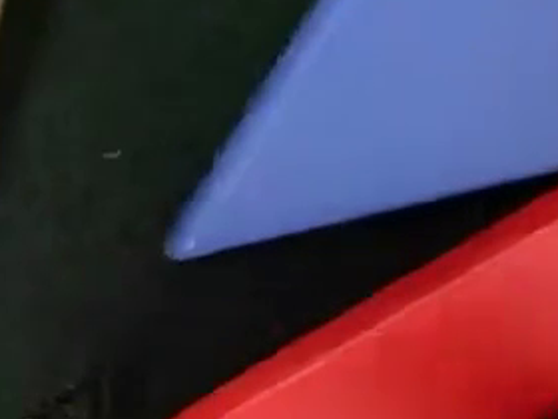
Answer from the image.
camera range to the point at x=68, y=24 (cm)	10.6
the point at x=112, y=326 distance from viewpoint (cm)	12.0
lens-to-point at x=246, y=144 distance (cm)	11.0
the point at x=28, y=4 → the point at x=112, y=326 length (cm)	4.3
